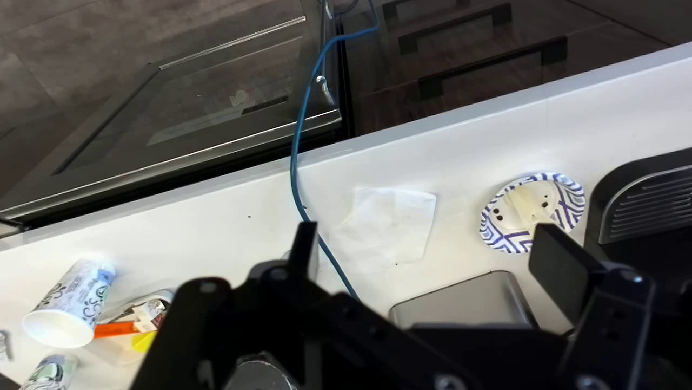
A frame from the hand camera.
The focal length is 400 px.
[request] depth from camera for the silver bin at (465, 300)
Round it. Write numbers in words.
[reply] sixty-nine centimetres
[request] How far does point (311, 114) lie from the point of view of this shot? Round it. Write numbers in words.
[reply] sixty-three centimetres
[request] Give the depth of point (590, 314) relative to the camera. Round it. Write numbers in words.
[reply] nine centimetres
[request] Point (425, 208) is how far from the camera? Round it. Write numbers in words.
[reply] sixty-one centimetres
